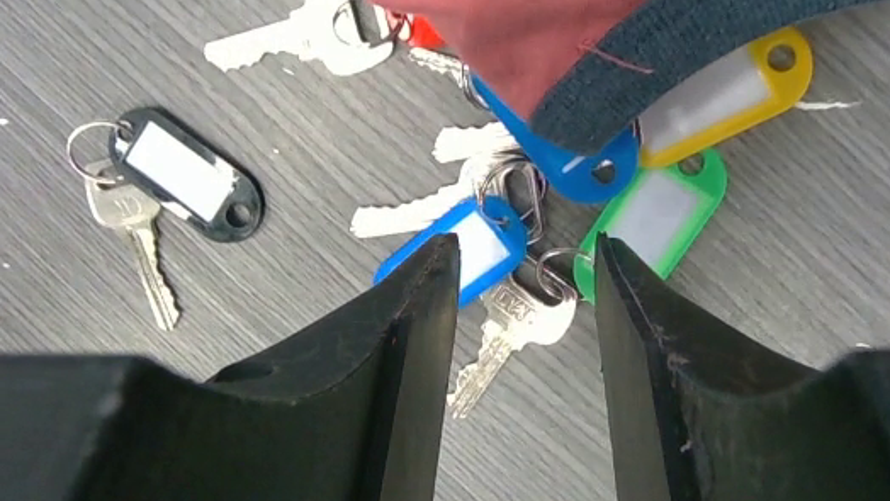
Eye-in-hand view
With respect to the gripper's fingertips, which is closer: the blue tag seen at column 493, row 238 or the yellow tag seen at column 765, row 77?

The blue tag.

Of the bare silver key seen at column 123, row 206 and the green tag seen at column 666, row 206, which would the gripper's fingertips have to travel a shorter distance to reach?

The green tag.

